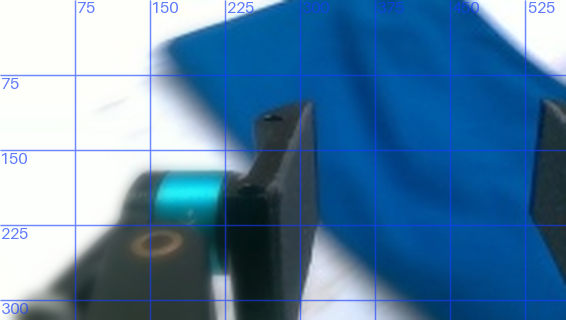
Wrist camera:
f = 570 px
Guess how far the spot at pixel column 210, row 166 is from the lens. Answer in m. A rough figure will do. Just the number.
0.24
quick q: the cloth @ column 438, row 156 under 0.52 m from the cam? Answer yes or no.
yes
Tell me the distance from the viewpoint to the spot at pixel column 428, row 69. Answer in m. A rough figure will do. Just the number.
0.30
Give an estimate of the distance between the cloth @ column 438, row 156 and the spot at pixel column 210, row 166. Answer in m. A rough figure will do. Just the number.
0.10
